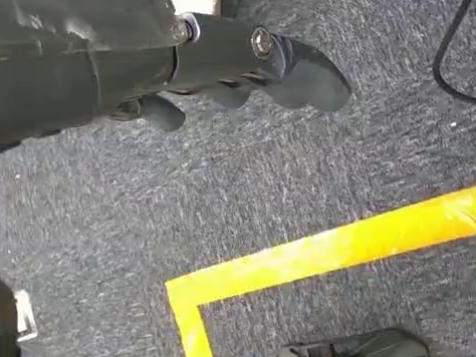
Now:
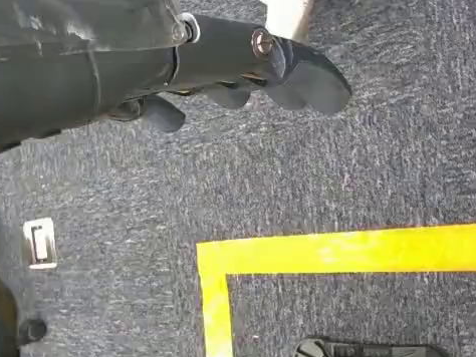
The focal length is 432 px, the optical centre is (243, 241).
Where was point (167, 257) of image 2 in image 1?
[140, 301]
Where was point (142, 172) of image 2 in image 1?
[103, 227]
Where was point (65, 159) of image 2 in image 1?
[29, 230]
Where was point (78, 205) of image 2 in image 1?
[49, 271]
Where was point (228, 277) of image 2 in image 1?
[200, 307]
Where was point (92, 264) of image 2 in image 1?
[72, 325]
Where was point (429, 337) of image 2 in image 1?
[389, 320]
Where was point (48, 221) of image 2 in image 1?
[23, 293]
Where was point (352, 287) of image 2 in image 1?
[313, 290]
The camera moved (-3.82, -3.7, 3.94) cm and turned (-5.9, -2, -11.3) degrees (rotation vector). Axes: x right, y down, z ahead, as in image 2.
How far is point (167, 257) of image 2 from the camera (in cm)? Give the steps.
Match in image 1: (140, 301)
Lens distortion: small
Without the rotation = (140, 301) rotated by (5.9, 2, 11.3) degrees = (151, 237)
Parallax in y = 237 − 257 = -20 px
Pixels from centre = 237 − 241 = -4 px
Depth = (focal length × move down − pixels from centre × move ahead) ÷ parallax = (432 × (-3.7) − (-4) × 3.94) ÷ (-20) = (-1598.4 − (-15.76)) ÷ (-20) = -1582.64 ÷ (-20) = 79.1 cm
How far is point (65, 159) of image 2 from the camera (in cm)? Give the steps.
Match in image 1: (29, 230)
Lens distortion: small
Without the rotation = (29, 230) rotated by (5.9, 2, 11.3) degrees = (55, 146)
Parallax in y = 146 − 159 = -13 px
Pixels from centre = 146 − 241 = -95 px
Depth = (focal length × move down − pixels from centre × move ahead) ÷ parallax = (432 × (-3.7) − (-95) × 3.94) ÷ (-13) = (-1598.4 − (-374.3)) ÷ (-13) = -1224.1 ÷ (-13) = 94.2 cm
